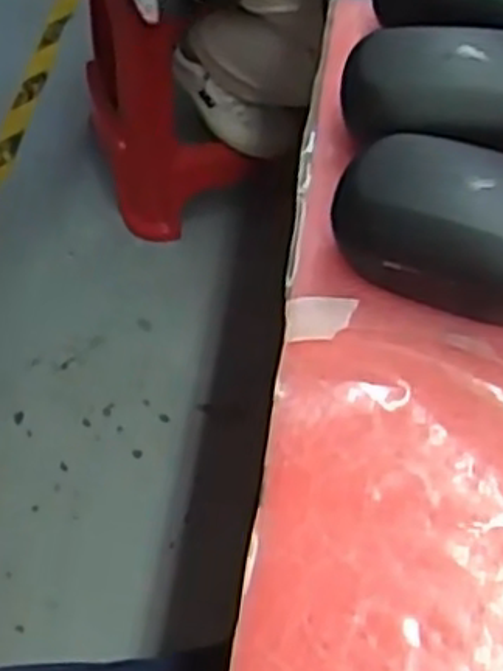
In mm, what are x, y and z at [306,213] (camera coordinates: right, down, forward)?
(21, -46, 367)

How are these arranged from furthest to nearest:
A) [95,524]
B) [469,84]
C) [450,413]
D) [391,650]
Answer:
[95,524], [469,84], [450,413], [391,650]

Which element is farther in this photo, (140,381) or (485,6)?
(140,381)

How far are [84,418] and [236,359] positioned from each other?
20.1cm

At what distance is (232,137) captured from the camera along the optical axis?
1.28 m

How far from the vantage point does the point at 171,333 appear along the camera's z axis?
1248mm

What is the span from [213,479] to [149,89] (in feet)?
1.74

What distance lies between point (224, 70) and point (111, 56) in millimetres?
217

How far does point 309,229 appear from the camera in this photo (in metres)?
0.36

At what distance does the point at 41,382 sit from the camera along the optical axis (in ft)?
4.01

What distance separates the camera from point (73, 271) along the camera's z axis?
1354 mm

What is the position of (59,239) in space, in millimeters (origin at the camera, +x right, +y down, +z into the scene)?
(-276, -136, 1390)

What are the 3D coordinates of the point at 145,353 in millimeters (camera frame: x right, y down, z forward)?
(-136, 24, 1230)

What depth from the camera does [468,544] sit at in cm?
26.9

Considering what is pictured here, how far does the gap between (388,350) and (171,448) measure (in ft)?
2.80

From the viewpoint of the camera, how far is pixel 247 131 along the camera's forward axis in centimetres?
126.2

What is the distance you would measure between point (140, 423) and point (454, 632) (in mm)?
933

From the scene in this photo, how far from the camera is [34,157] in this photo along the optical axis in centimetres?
147.8

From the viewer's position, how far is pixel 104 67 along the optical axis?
1356mm

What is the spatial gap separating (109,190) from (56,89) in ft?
1.02

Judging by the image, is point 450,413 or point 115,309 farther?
point 115,309

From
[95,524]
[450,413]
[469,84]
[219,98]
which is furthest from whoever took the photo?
[219,98]
